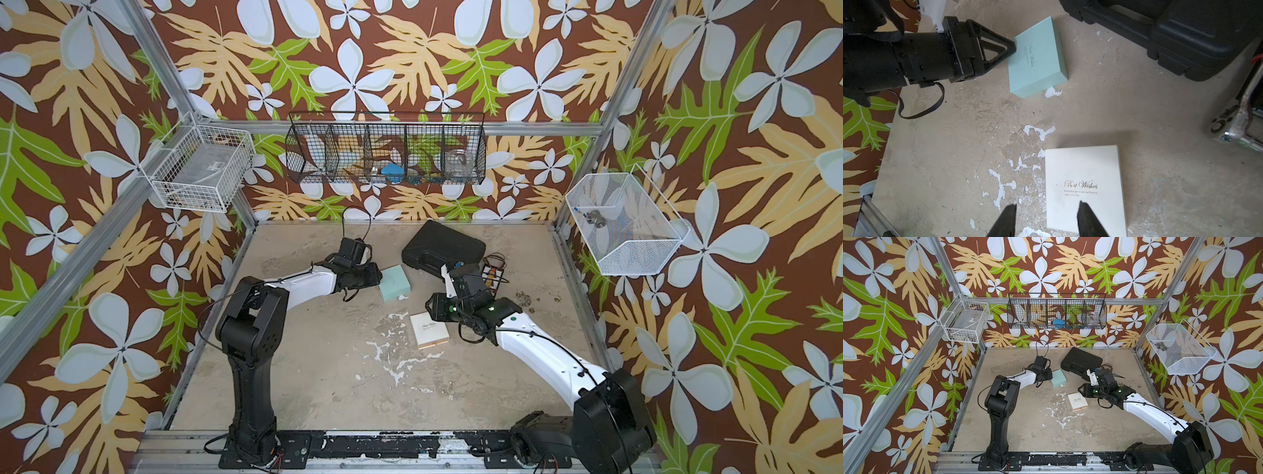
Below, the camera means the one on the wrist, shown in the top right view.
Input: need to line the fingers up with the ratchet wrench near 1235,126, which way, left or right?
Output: right
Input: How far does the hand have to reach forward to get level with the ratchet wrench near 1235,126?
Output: about 6.8 cm
